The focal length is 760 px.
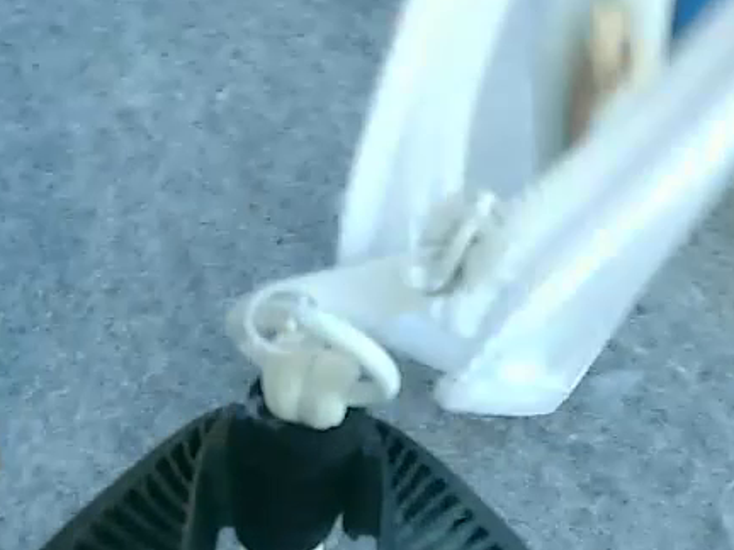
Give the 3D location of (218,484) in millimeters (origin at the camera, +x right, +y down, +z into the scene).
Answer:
(-22, 31, 113)

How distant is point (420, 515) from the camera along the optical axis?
0.329 ft

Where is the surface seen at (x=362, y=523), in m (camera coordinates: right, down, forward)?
(-0.001, 0.037, 0.115)

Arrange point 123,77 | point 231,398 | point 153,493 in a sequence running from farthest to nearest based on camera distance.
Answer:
point 123,77
point 231,398
point 153,493

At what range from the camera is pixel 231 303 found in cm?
26.8

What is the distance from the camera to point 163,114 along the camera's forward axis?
0.306 m

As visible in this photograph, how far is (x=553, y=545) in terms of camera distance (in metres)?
0.241

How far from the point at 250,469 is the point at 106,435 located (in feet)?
0.447

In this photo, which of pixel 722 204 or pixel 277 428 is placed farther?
pixel 722 204

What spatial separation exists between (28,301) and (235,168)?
0.303 feet

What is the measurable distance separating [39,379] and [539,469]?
164 millimetres

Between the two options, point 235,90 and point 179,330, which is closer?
point 179,330

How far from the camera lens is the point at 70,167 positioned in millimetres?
285

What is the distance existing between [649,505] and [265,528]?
179 millimetres

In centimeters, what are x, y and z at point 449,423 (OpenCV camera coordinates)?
(2.8, 5.0, 25.8)

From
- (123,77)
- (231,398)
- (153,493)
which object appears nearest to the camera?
(153,493)

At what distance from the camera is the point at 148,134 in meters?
0.300

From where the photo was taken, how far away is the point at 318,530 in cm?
11.9

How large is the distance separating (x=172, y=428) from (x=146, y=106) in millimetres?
138

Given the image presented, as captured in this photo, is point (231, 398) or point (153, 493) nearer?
point (153, 493)

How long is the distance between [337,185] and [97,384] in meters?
0.120

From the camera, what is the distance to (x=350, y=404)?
11.5 cm

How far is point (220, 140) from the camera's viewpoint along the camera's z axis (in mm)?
306
